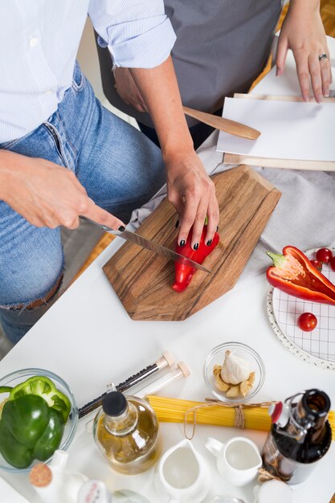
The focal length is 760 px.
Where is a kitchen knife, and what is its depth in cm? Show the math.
Location: (149, 244)
Endpoints: (79, 217), (210, 271)
Apparent span = √((210 - 79)² + (271 - 217)²) = 142 px
Physical span ≈ 22.3 cm
Distance = focal length × physical span / apparent span = 760 × 22.3 / 142 = 119.4 cm
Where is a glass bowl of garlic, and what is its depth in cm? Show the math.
Location: (234, 372)
Endpoints: (208, 353), (259, 390)
Apparent span = √((259 - 208)² + (390 - 353)²) = 63 px
Physical span ≈ 9.1 cm
Distance = focal length × physical span / apparent span = 760 × 9.1 / 63 = 109.8 cm
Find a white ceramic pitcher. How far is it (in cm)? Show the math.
Location: (236, 459)
Endpoints: (209, 437), (255, 475)
Apparent span = √((255 - 209)² + (475 - 437)²) = 60 px
Physical span ≈ 8.0 cm
Distance = focal length × physical span / apparent span = 760 × 8.0 / 60 = 101.3 cm
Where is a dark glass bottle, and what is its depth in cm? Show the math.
Location: (297, 435)
Endpoints: (281, 479), (315, 390)
Apparent span = √((315 - 281)² + (479 - 390)²) = 95 px
Physical span ≈ 11.7 cm
Distance = focal length × physical span / apparent span = 760 × 11.7 / 95 = 93.6 cm
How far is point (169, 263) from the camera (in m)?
1.234
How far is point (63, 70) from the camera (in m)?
1.242
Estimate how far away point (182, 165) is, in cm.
130.3
